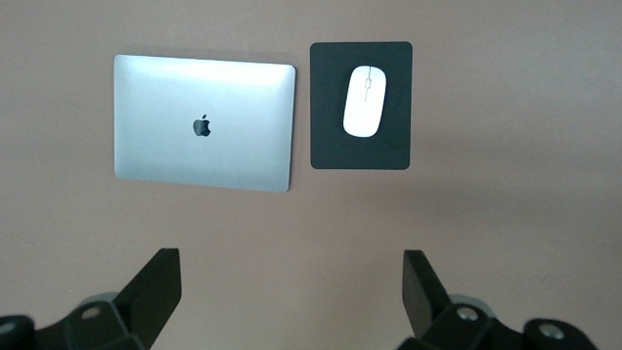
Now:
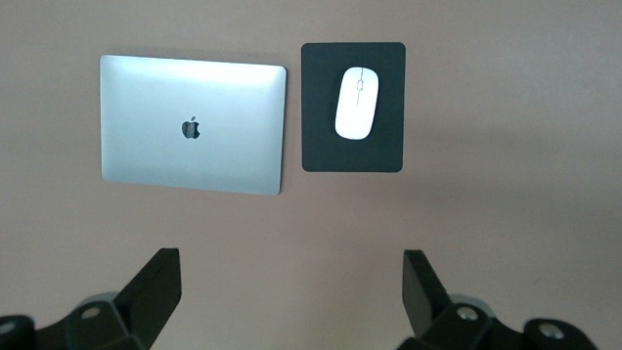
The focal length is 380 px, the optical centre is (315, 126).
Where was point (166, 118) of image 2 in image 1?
[178, 116]
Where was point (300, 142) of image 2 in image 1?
[309, 139]
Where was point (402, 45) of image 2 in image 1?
[409, 44]
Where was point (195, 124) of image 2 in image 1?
[206, 122]
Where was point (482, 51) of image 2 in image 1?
[488, 50]
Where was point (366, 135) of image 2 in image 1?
[373, 133]
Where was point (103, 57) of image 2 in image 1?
[116, 57]
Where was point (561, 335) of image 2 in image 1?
on the gripper
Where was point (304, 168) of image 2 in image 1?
[313, 166]
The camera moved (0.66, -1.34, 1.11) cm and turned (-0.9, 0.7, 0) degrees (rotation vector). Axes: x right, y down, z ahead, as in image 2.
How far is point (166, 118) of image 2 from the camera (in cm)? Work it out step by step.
Same point in image 1: (178, 116)
Lens distortion: small
With the camera's turn undone = (178, 116) rotated by (0.9, -0.7, 0) degrees = (173, 110)
Disparity in y = 110 - 118 = -8 px, too small to triangulate
Depth by eye: about 61.8 cm
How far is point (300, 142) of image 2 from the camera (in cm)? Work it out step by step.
Same point in image 1: (309, 139)
Lens distortion: small
With the camera's turn undone = (309, 139) rotated by (0.9, -0.7, 0) degrees = (304, 133)
Disparity in y = 133 - 142 = -9 px, too small to triangulate
Depth by eye: about 62.0 cm
